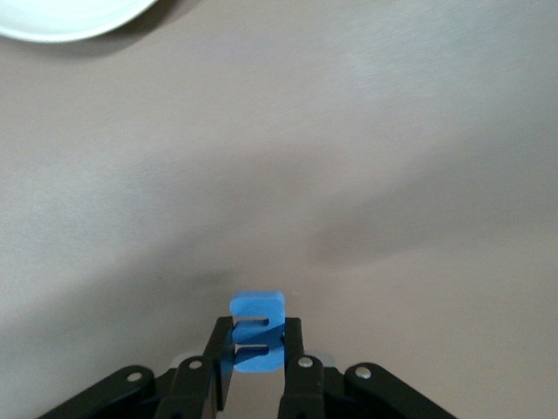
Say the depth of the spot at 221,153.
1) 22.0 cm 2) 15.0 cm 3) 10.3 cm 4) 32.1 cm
1
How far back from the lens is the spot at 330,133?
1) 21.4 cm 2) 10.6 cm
1
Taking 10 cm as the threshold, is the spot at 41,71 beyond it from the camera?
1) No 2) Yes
2
